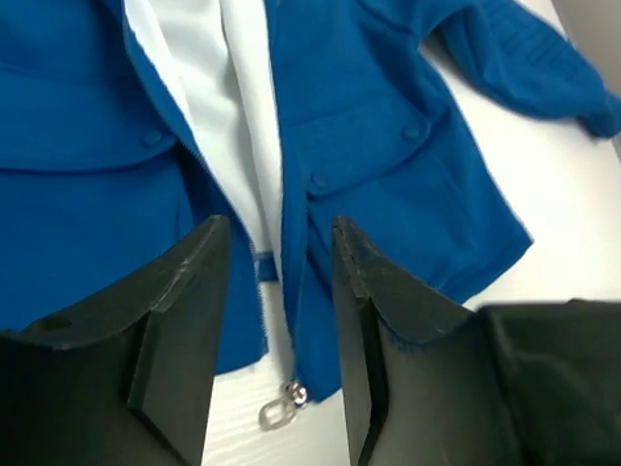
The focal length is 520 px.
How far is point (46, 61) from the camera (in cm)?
32.8
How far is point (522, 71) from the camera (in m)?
0.59
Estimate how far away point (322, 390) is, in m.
0.36
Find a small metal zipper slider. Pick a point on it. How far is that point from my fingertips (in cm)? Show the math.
Where the fingertips would meet: pixel (277, 226), depth ≈ 14.9 cm
Small metal zipper slider: pixel (278, 414), depth ≈ 34.0 cm
Forward = object depth − fingertip depth = 34.0 − 14.9 = 19.1 cm
Right of the fingertips ≈ -0.7 cm
Down from the fingertips ≈ 14.6 cm
Total distance = √(forward² + right² + down²) = √(19.1² + (-0.7)² + 14.6²) = 24.1 cm
